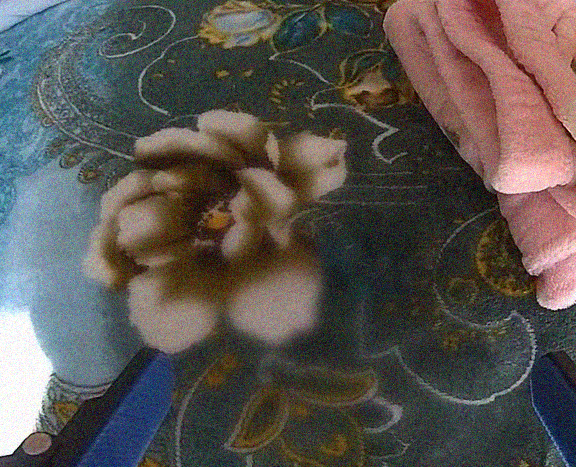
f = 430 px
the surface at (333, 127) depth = 27 centimeters
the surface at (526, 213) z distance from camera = 18 centimeters
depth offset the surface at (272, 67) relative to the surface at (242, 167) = 4 centimeters
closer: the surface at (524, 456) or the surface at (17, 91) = the surface at (524, 456)
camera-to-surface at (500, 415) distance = 18 centimeters
